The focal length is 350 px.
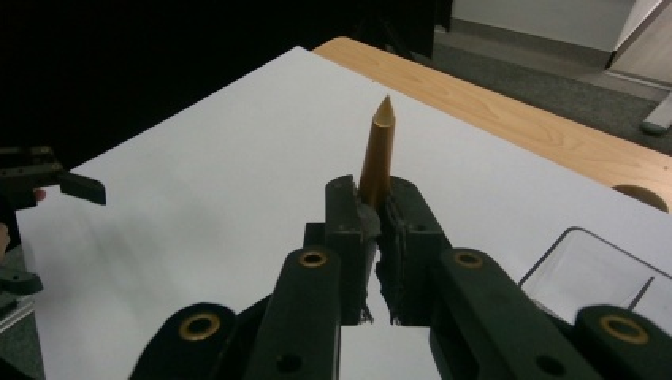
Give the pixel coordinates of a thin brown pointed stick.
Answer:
[378, 141]

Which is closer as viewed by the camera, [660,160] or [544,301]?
[544,301]

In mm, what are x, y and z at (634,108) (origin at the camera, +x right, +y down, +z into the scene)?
(1095, -297, 1251)

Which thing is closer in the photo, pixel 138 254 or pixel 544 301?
pixel 544 301

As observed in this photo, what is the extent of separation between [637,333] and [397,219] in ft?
0.16

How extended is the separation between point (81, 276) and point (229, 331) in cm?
41.2

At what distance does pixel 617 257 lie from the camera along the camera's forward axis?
0.19m

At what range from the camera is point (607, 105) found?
1.29 metres

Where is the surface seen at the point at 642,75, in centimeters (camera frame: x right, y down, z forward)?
(119.9, -44.7, 133.6)

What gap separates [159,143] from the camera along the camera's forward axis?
506mm

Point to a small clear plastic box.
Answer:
[590, 268]

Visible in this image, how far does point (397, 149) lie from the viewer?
41.5 centimetres

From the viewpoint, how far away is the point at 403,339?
0.897 feet

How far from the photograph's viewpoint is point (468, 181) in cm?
36.5

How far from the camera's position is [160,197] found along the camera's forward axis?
1.410 feet

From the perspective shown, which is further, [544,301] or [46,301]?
[46,301]

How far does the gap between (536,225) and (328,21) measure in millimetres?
1275

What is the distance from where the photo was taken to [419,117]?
1.460 feet

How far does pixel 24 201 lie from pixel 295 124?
30.1 centimetres
